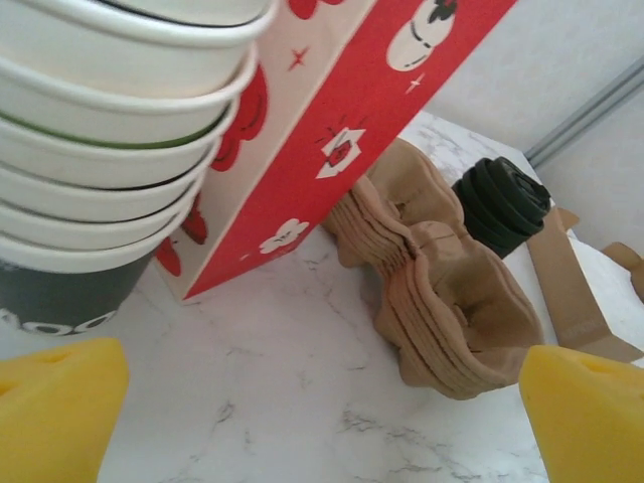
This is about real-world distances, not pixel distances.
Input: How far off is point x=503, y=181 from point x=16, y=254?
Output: 13.9 in.
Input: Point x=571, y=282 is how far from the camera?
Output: 18.6 in.
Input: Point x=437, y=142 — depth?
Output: 23.6 in.
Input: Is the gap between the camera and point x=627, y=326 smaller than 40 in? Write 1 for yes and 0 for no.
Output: 1
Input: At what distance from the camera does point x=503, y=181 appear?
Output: 14.0 in.
